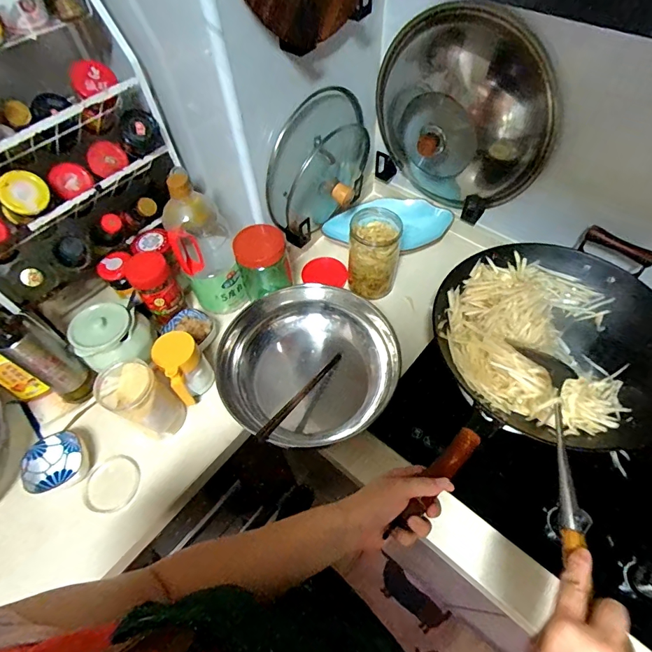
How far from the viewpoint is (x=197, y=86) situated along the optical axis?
74.3 centimetres

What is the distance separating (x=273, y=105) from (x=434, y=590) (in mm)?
1351

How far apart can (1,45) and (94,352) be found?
1.510 feet

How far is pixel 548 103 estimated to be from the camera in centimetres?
64.2

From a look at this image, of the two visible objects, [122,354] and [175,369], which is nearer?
[175,369]

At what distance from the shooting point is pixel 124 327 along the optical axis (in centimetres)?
68.7

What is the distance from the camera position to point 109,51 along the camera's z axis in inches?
27.26

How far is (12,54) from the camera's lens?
57.2cm

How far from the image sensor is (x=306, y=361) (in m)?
0.762

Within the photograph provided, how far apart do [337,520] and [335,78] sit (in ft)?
2.254

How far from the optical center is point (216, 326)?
778mm

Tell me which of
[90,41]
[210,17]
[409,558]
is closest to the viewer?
[210,17]

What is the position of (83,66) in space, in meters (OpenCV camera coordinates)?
(-0.377, -0.403, 0.614)

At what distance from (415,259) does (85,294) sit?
28.37 inches

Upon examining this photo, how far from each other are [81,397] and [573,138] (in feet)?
3.583

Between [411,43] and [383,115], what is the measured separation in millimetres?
135

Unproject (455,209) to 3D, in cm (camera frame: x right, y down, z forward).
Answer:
(29.4, -26.6, 90.0)

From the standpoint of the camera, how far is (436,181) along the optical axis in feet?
2.858

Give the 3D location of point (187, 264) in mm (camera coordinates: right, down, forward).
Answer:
(-253, -112, 722)

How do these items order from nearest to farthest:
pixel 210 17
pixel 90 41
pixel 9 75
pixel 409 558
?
pixel 210 17
pixel 9 75
pixel 90 41
pixel 409 558

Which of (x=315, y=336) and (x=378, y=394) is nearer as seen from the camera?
(x=378, y=394)

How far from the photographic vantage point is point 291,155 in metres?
0.715
